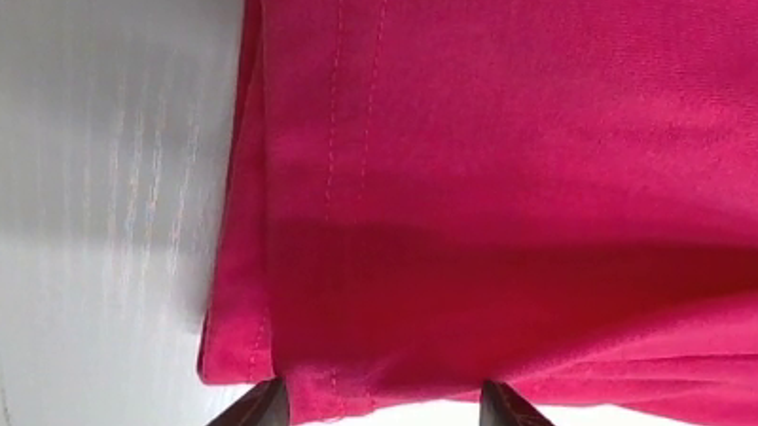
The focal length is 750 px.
For the fingers to line up with the pink cloth at pixel [614, 122], the hand should shift 4 cm to the right.
In the gripper's forward direction, the gap from the tips to the pink cloth at pixel [614, 122] measures 3 cm.
